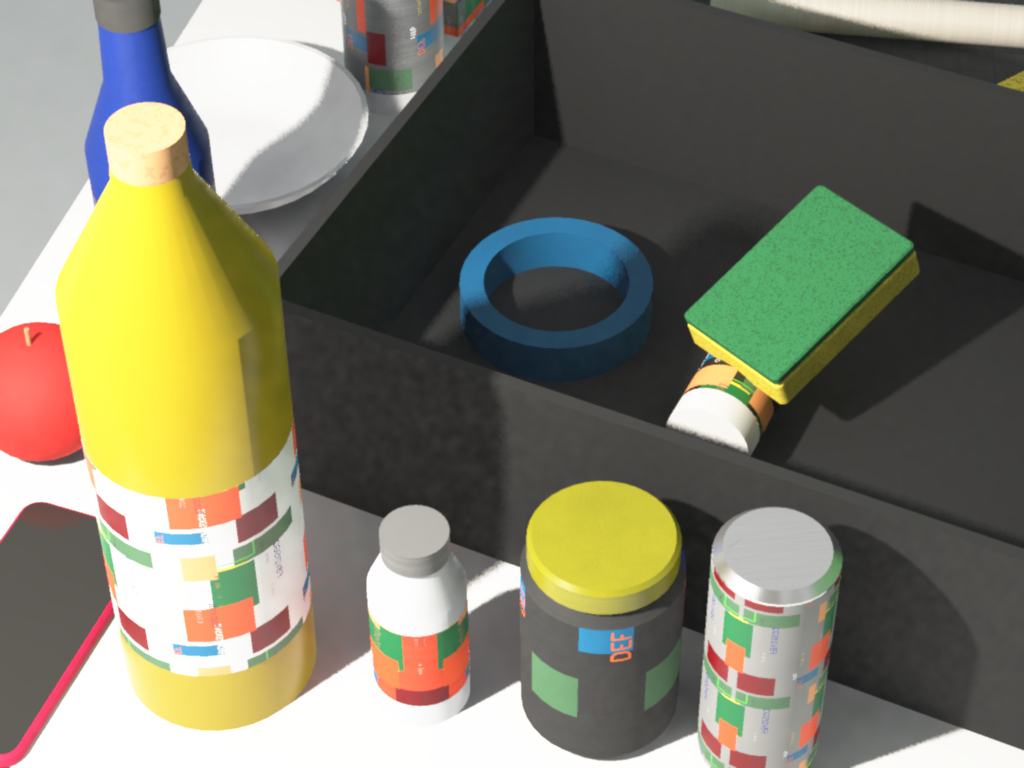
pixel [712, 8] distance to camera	1.26 metres
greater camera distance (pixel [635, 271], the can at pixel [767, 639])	pixel [635, 271]
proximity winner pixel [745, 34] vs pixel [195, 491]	pixel [195, 491]
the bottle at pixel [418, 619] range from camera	1.03 metres
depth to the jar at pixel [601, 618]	1.00 metres
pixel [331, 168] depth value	1.33 metres
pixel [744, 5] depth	1.43 metres
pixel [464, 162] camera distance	1.29 metres
